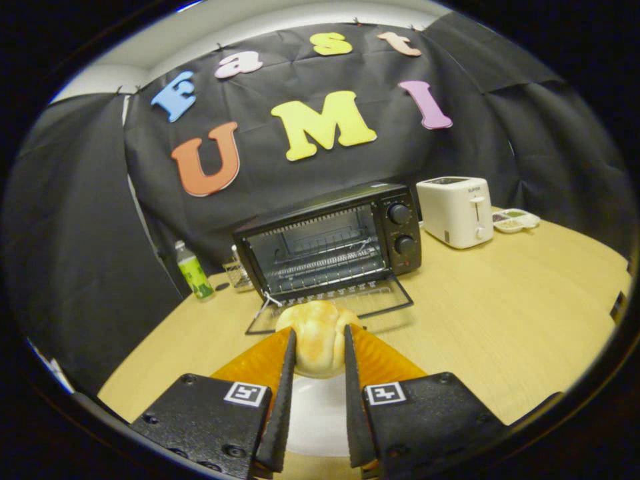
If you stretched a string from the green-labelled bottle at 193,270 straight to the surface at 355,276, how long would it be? Approx. 17.2 inches.
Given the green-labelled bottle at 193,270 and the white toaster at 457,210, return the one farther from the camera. The green-labelled bottle.
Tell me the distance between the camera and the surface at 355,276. Approx. 16.5 inches.
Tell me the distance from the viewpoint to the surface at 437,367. Approx. 7.2 inches.
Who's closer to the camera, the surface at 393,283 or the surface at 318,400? The surface at 318,400.
